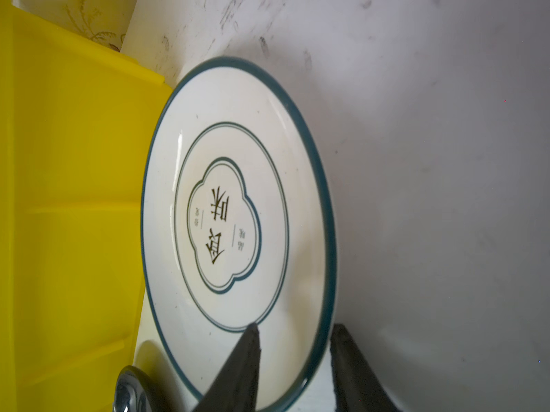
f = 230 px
Operator: Out of point (333, 49) and point (436, 360), which one is the farther away?
Robot: Point (333, 49) is further away.
Operator: Which is farther out, point (526, 53) or point (348, 266)?
Robot: Point (348, 266) is the more distant one.
Operator: Distance of point (436, 360) relative to point (526, 53) in centimeters? A rough figure will do.
Robot: Around 9 cm, point to point.
